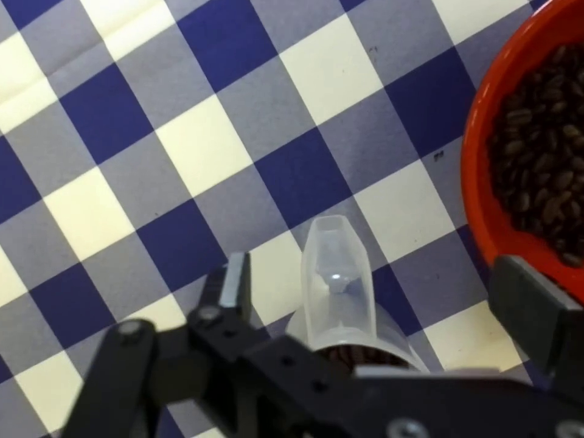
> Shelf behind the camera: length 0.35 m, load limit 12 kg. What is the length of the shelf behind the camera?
0.35 m
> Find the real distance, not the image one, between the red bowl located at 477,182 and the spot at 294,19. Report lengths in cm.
12.5 cm
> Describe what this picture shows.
A black gripper is over a blue and white checkered cloth, near a clear plastic container and a red bowl, both holding dark beans that look like coffee beans.
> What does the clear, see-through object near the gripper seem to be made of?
It seems to be made of clear plastic.
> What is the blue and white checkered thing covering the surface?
A checkered tablecloth
